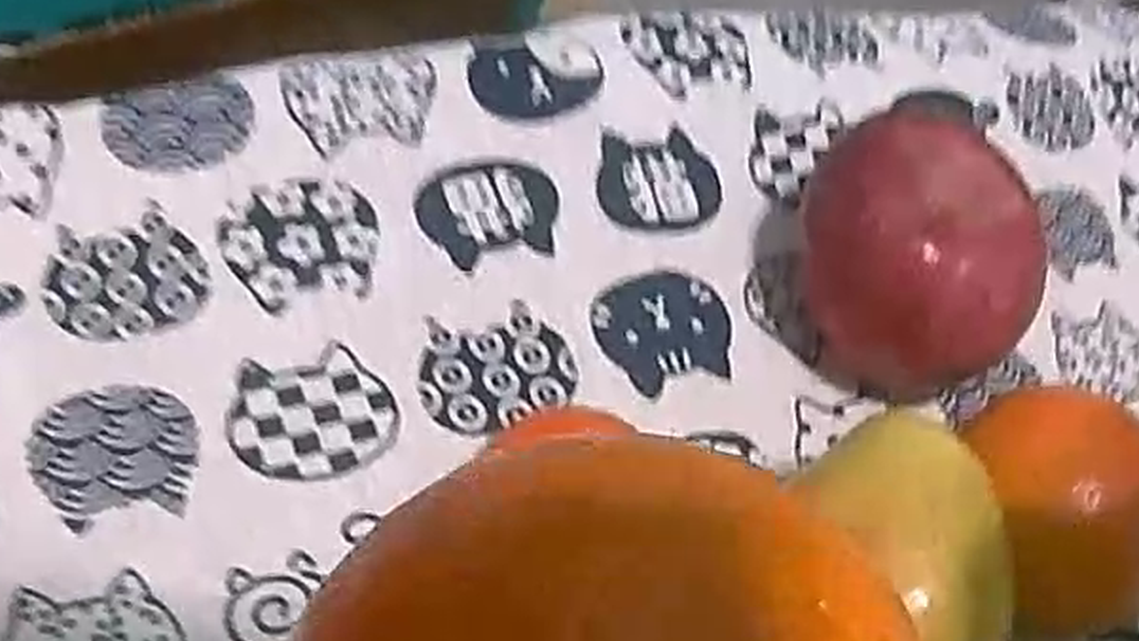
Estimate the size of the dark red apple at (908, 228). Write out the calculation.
Physical span ≈ 7.1 cm
Opposite edges: (863, 122), (971, 374)
Apparent span = √((971 - 863)² + (374 - 122)²) = 274 px
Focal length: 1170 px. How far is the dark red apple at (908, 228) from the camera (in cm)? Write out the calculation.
Distance = focal length · physical span / apparent span = 1170 · 7.1 / 274 = 30.3 cm
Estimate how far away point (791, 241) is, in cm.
33.6
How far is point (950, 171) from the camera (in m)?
0.28
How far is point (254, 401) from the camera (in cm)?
26.9
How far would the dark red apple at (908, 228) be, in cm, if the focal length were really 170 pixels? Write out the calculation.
Distance = focal length · physical span / apparent span = 170 · 7.1 / 274 = 4.4 cm
